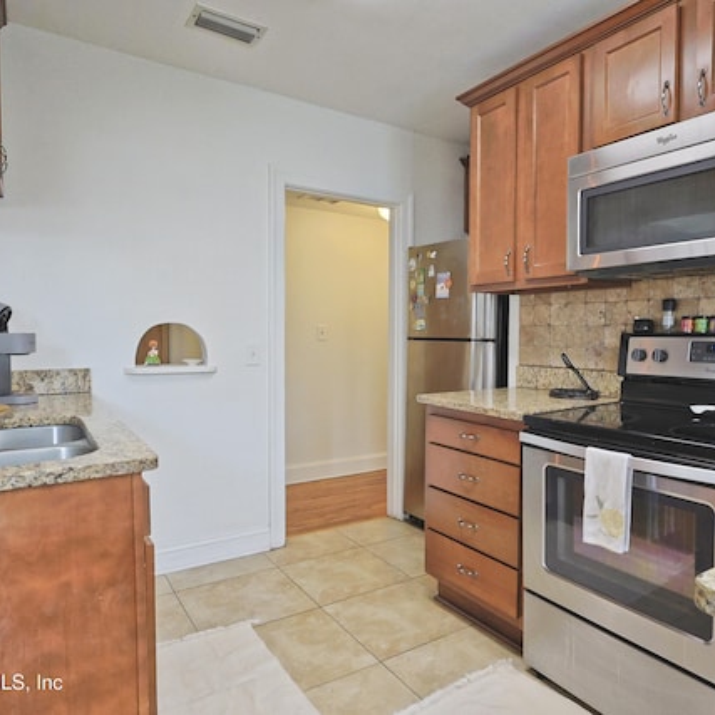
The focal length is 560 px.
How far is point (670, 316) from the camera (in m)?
2.158
